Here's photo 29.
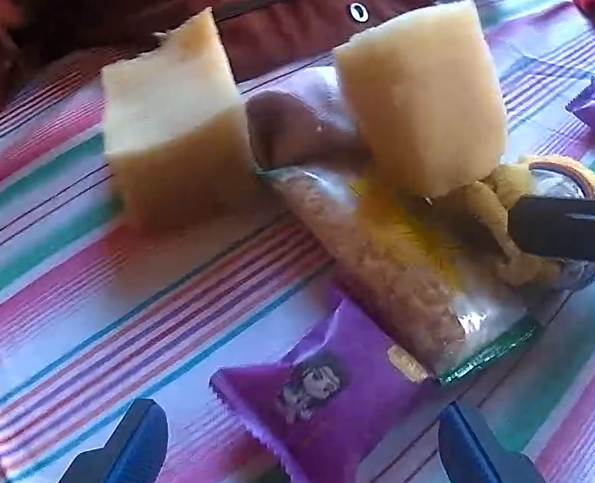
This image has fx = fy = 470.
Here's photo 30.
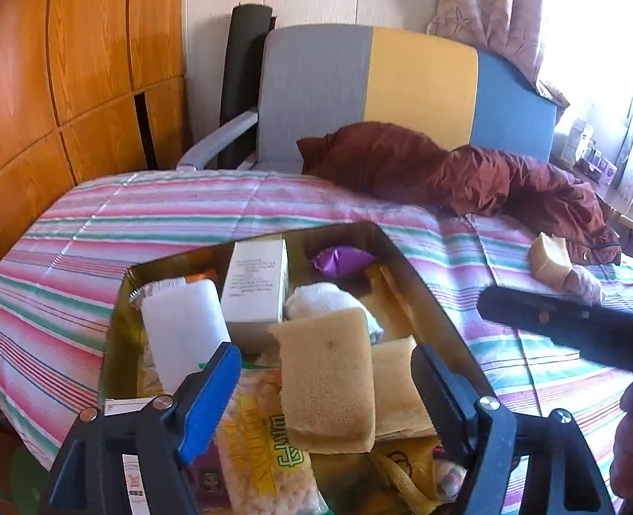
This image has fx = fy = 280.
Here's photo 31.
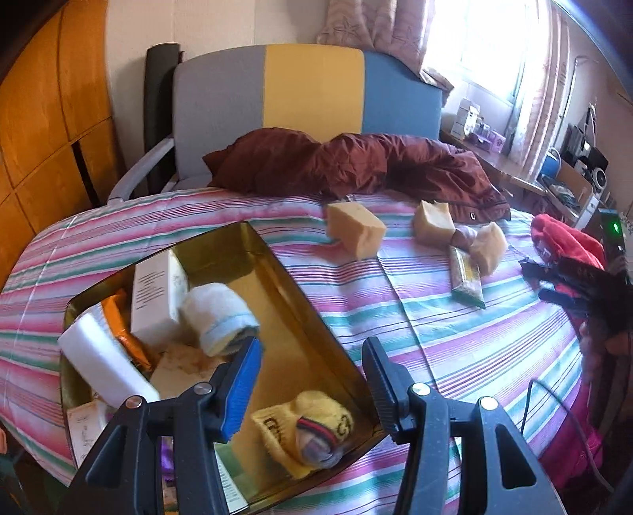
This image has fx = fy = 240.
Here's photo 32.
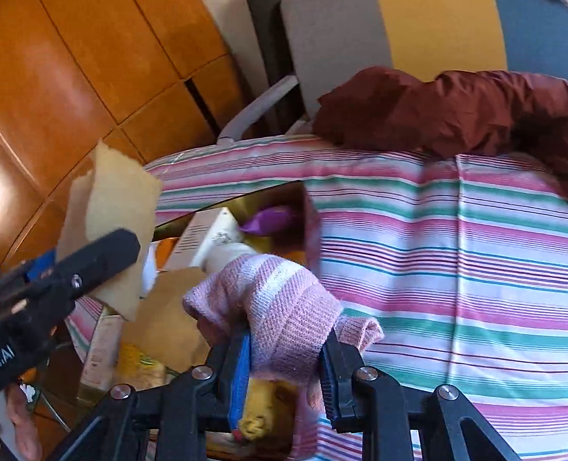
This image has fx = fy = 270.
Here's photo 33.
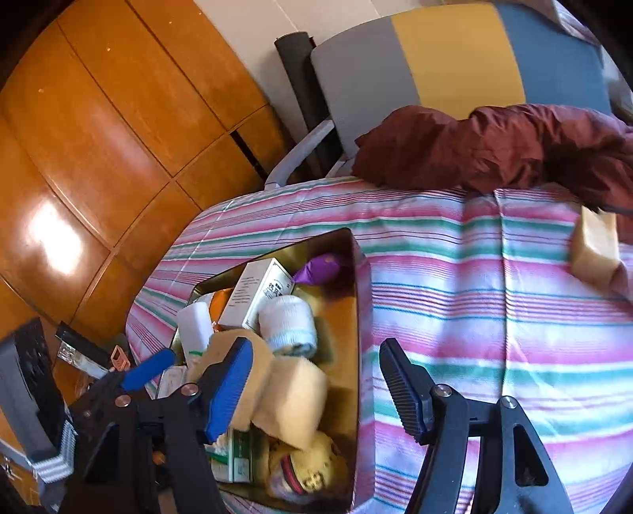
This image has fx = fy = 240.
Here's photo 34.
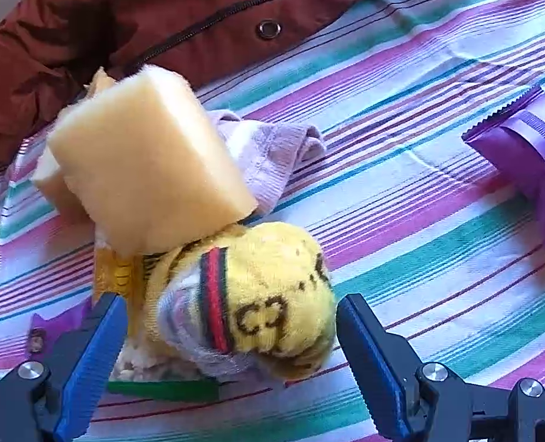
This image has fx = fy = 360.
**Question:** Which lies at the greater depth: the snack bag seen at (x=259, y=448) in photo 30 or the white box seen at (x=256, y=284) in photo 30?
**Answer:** the white box

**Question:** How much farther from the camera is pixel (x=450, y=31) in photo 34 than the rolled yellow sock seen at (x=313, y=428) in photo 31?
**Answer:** 1.5 in

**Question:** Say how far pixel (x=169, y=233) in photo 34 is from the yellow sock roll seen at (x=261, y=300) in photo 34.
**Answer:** about 1.9 in

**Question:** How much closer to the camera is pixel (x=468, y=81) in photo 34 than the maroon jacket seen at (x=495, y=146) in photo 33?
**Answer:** 1.3 in

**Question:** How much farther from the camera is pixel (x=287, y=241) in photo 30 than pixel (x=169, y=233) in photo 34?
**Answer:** 6.2 in

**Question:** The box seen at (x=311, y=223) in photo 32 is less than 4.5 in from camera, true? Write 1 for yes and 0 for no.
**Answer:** 0

